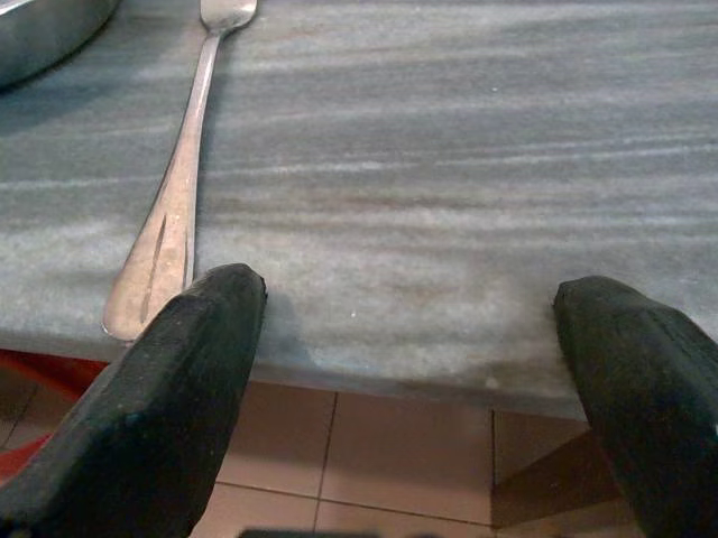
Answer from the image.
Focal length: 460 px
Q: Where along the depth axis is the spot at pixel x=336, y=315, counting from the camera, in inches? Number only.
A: 4.0
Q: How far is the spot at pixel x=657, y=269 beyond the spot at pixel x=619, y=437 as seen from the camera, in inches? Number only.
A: 1.3
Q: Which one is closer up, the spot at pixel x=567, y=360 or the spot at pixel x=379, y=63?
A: spot at pixel x=567, y=360
